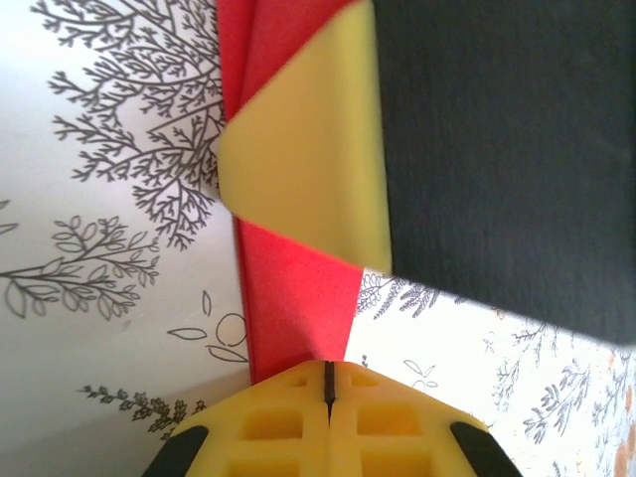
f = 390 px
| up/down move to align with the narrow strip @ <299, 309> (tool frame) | Up 0.017 meters. |
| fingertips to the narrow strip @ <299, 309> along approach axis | 0.005 meters. |
